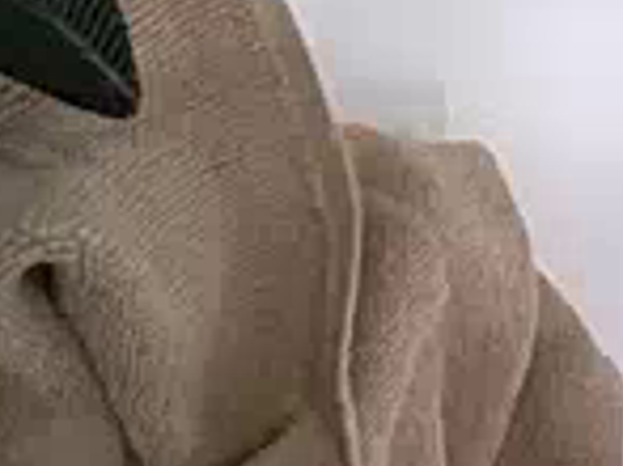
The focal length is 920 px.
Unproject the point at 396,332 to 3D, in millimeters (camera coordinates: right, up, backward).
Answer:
(22, -26, -237)

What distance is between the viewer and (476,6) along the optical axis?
0.346m

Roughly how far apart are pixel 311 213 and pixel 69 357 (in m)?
0.063

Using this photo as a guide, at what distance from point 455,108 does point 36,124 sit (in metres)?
0.183

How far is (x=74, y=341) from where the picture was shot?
0.678 ft

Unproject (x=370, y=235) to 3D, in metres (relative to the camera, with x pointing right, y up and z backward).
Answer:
(0.016, -0.001, -0.242)

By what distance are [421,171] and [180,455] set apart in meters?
0.102

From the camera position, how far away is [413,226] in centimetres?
24.7

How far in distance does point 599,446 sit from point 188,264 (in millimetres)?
165

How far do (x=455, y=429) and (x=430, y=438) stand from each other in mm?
22

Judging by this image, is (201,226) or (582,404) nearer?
(201,226)

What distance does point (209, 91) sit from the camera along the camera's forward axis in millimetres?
219

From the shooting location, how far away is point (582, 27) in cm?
41.8

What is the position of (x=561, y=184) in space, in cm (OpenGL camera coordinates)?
(11.8, 2.3, -42.2)

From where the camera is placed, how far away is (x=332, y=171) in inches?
8.82

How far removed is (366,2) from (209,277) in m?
0.120

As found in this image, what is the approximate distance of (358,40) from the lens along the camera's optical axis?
0.293 metres

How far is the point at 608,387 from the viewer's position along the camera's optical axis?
0.308 m

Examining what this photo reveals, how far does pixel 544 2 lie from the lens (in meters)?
0.386
